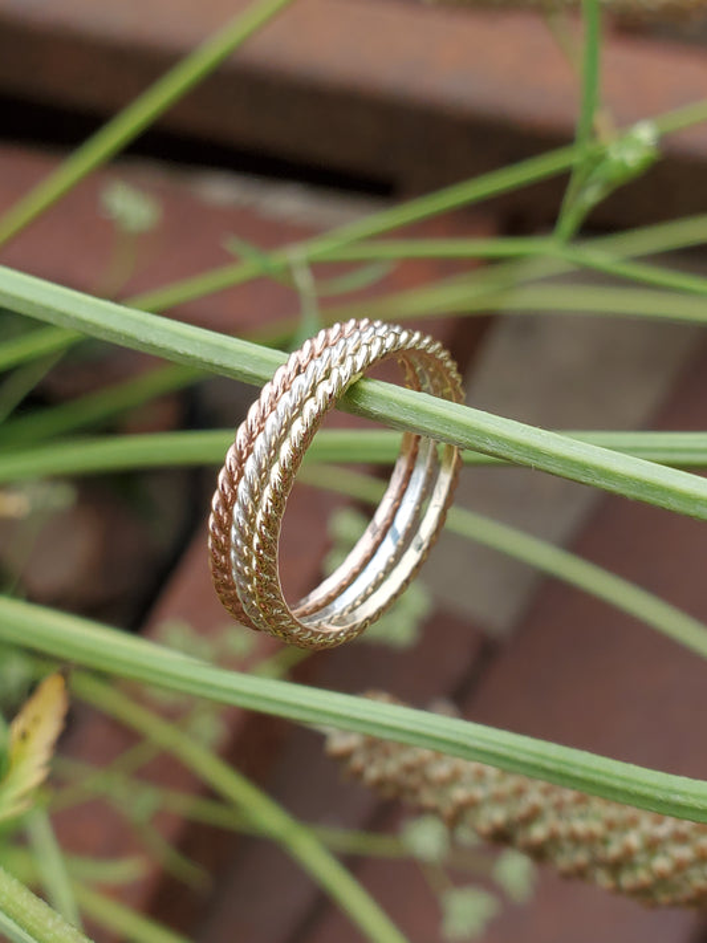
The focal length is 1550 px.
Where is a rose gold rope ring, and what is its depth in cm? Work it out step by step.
Position in the image: (281, 463)
Edge pixels: (279, 635), (387, 325)
Span in the image = √((387 - 279)² + (635 - 325)²) = 328 px
Real span ≈ 2.0 cm
Depth = focal length · real span / span in the image = 1550 · 2.0 / 328 = 9.5 cm
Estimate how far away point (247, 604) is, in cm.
9.5
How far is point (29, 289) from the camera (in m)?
0.089
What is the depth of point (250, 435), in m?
0.092
